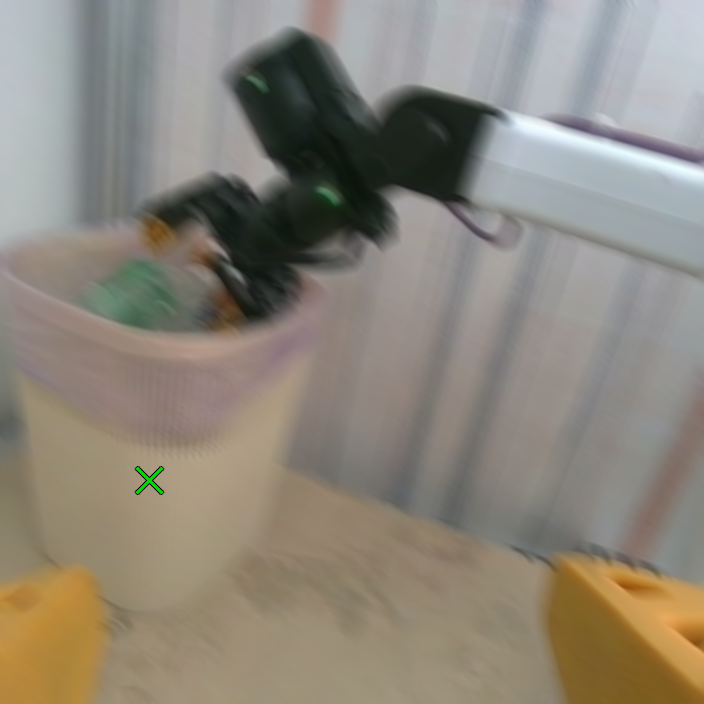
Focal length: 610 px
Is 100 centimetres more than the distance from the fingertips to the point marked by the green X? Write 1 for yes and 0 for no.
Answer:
1
